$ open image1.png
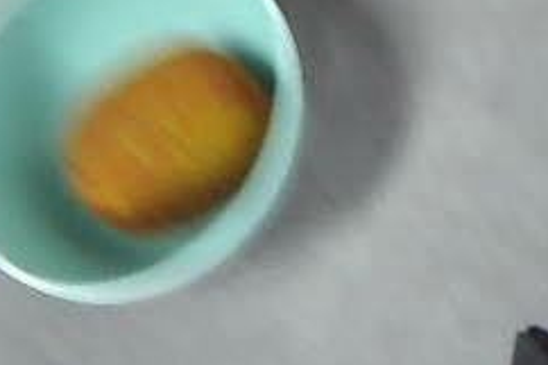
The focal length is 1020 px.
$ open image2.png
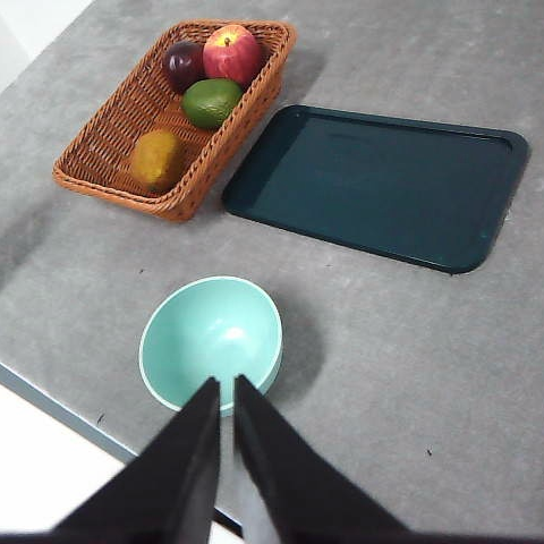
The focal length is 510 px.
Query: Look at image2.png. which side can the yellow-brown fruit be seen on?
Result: left
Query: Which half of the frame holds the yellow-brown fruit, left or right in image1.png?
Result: left
